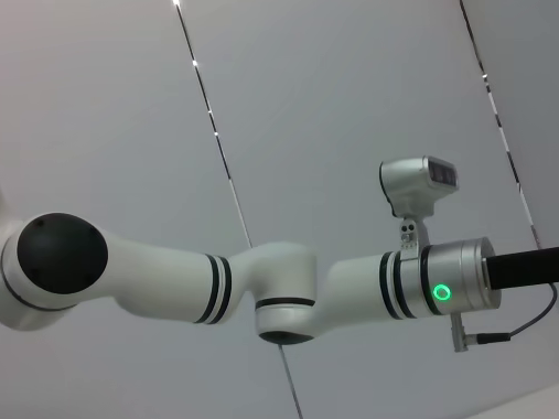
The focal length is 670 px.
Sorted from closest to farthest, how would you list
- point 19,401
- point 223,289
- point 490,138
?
point 223,289
point 19,401
point 490,138

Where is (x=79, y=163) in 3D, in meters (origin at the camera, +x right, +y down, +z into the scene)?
(-0.254, -0.058, 0.871)

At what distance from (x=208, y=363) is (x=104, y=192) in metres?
0.260

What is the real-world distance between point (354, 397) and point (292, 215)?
26.2 cm

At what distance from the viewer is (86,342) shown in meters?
0.853

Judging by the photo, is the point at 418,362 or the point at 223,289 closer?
the point at 223,289

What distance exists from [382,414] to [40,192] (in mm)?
535

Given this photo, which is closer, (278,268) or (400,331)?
(278,268)

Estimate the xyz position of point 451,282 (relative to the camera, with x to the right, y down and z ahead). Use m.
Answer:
(0.133, 0.057, 0.512)

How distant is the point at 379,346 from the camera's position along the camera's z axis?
3.000ft

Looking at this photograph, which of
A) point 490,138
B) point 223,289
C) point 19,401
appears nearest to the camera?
point 223,289

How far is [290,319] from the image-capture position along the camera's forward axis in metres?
0.578

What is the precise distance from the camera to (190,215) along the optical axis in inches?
34.96

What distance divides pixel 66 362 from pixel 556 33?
0.716m

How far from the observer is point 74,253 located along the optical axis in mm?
487

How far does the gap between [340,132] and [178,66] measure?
236mm

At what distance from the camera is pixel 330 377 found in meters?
0.903

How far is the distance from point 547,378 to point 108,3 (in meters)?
0.797

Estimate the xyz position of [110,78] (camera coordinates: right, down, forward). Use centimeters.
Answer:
(-21.9, -17.0, 89.0)

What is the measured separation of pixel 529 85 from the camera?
2.855 feet

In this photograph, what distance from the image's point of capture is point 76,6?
894 millimetres

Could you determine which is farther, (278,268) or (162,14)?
(162,14)

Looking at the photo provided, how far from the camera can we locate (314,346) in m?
0.903
